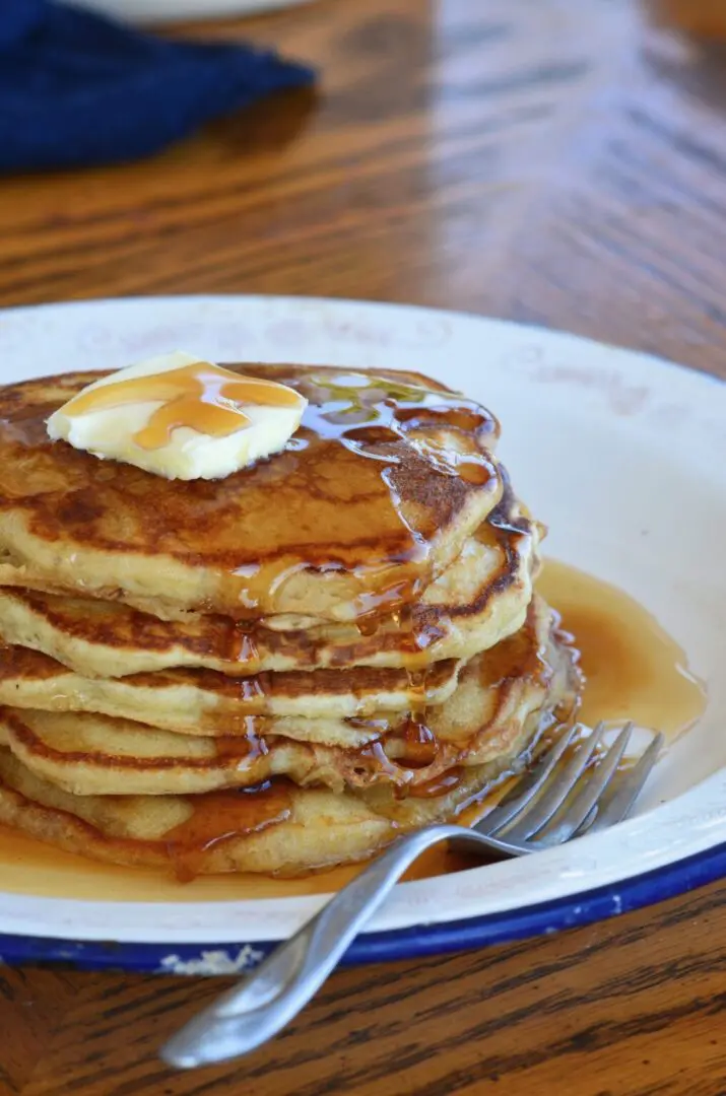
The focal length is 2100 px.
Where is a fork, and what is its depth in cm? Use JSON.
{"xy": [341, 920], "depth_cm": 43.8}
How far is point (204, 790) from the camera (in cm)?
50.6
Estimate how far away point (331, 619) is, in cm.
49.4
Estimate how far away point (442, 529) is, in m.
0.511
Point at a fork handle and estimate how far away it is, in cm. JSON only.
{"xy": [298, 963], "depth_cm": 42.9}
